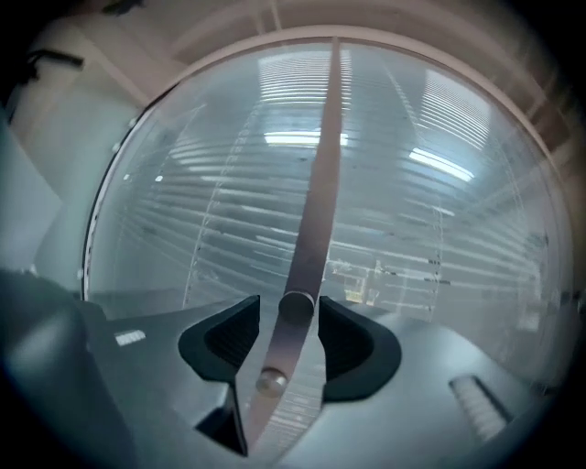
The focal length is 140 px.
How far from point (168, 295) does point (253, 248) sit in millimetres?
187

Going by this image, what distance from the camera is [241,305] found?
0.250 feet

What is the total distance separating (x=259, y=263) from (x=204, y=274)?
3.66 inches

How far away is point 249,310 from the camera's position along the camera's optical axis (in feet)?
0.26

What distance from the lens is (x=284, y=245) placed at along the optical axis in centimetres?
16.9

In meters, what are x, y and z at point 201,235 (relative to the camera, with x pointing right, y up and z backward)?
(-0.142, -0.009, -0.197)

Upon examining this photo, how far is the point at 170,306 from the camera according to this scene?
0.577ft

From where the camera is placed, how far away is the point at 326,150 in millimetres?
148

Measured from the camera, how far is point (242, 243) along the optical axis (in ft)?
0.59

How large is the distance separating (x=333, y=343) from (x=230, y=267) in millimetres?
155

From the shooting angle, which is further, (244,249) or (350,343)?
(244,249)

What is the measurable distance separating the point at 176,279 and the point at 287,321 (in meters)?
0.21

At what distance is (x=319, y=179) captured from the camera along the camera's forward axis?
0.459ft

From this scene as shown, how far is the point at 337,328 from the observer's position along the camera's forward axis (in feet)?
0.22

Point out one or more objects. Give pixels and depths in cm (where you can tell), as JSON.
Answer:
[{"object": "small round knob", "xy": [295, 307]}, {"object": "mullion", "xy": [320, 166], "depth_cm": 14.4}]

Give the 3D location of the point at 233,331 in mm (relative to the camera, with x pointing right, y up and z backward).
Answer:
(-32, -56, -64)
